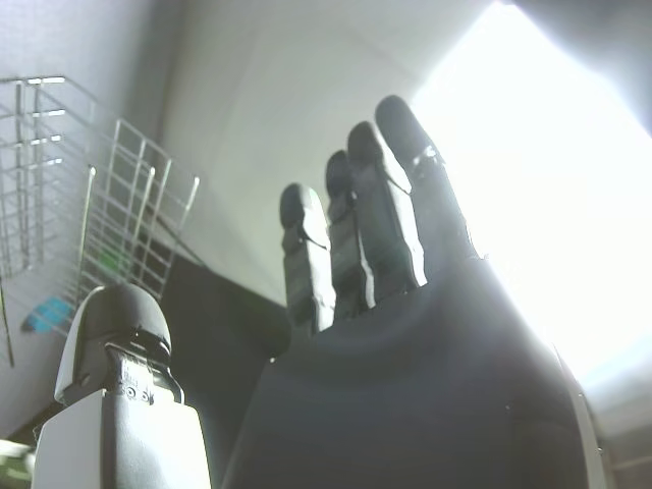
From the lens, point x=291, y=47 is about 0.359 meters away.
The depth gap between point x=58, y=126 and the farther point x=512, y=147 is 0.059 meters.
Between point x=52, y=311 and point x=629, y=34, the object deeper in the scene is point x=52, y=311.
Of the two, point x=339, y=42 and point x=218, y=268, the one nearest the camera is point x=339, y=42.
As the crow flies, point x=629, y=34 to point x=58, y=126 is 0.527 meters.
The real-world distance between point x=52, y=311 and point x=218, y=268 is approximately 0.220 meters.
